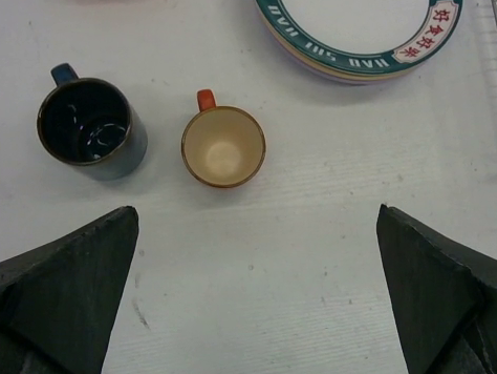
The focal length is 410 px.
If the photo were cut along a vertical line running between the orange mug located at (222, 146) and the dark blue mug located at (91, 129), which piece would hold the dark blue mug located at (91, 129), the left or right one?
Left

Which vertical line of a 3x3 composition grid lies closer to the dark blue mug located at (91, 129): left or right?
Left

